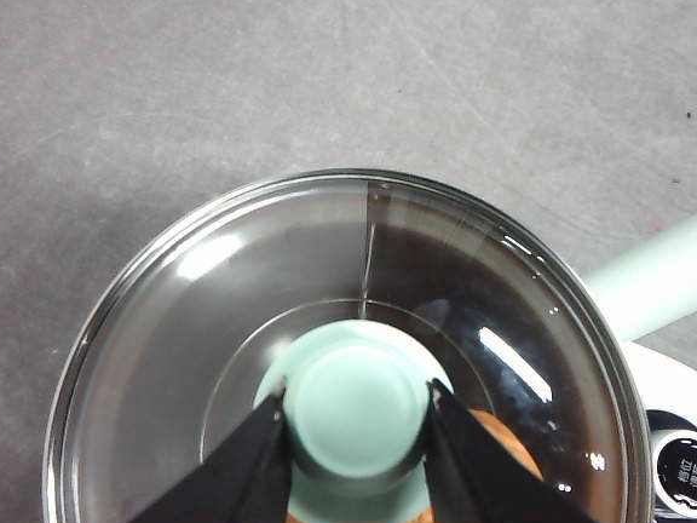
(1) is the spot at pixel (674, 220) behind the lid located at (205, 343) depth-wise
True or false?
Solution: true
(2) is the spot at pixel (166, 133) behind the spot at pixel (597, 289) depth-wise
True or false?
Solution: true
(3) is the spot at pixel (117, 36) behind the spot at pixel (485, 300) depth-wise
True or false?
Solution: true
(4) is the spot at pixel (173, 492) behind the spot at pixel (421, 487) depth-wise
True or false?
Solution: false
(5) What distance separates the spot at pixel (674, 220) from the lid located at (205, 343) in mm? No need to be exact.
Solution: ~292 mm
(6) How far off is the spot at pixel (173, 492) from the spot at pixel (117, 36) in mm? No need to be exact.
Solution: ~370 mm
